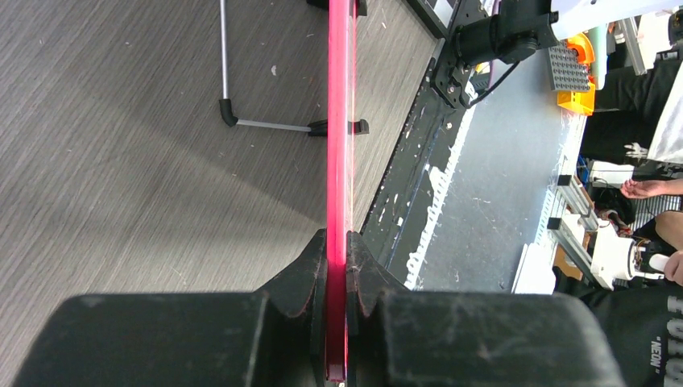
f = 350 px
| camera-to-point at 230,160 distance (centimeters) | 33 |
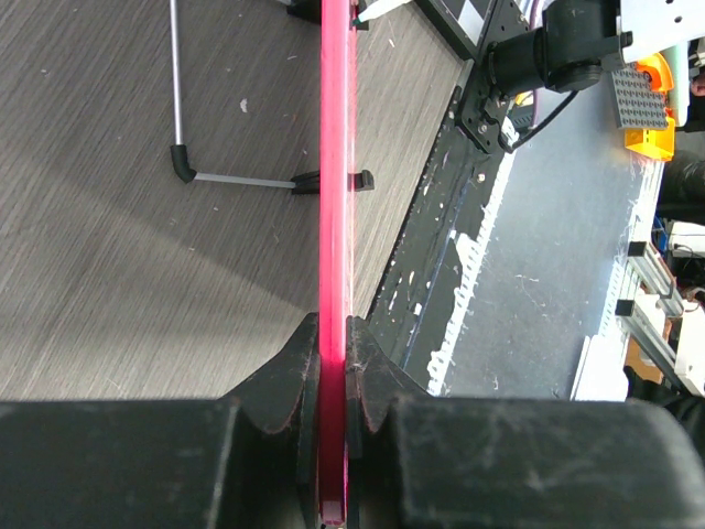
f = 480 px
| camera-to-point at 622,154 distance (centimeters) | 83 |
